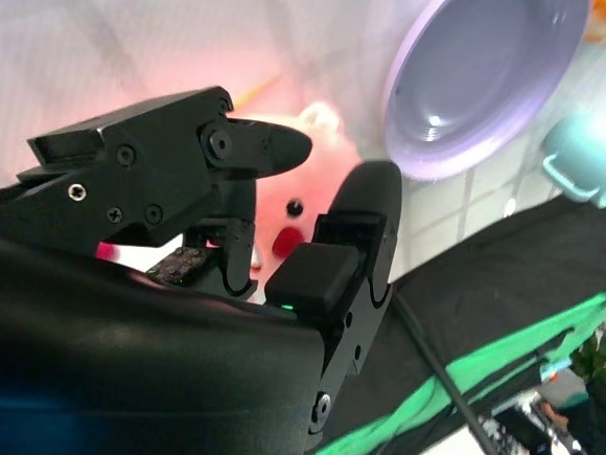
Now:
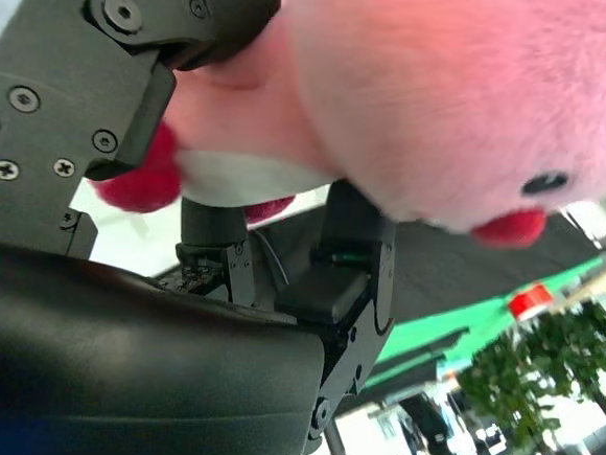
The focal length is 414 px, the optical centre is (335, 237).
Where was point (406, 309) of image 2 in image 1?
[516, 317]
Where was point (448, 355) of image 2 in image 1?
[551, 357]
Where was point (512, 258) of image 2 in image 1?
[604, 256]
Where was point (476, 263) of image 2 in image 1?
[572, 266]
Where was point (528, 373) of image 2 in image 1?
out of view
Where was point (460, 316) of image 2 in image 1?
[566, 317]
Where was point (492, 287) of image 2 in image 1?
[593, 285]
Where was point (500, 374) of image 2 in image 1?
[591, 374]
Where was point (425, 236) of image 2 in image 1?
[519, 251]
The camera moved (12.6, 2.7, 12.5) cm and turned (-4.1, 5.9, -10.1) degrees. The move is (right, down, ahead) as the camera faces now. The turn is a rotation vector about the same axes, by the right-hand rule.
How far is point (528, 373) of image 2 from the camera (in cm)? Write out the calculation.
Same point in image 1: out of view, so can't triangulate
Depth by eye ≈ 355.3 cm
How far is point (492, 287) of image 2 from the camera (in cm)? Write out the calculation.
Same point in image 1: (593, 285)
Lens distortion: small
With the camera's turn undone = (593, 285) rotated by (4.1, -5.9, 10.1) degrees = (527, 292)
Disparity in x = 527 - 492 = 35 px
Pixels from centre = 527 - 335 = 192 px
Depth = (focal length · move right - pixels from centre · move ahead) / disparity = (414 · 12.6 - 192 · 12.5) / 35 = (5216.4 - 2400) / 35 = 2816.4 / 35 = 80.5 cm
